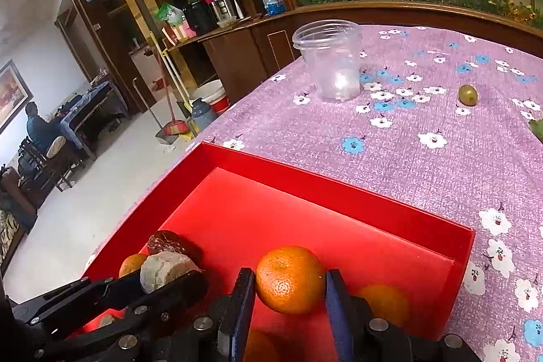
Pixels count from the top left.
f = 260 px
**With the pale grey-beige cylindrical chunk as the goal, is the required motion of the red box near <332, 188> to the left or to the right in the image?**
left

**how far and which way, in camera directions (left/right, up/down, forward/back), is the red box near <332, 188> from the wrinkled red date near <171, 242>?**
right 11.4 centimeters, up 3.7 centimeters, back 1.6 centimeters

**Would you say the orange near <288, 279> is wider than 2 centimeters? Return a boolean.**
true

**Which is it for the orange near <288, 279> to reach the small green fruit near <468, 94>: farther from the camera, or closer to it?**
farther

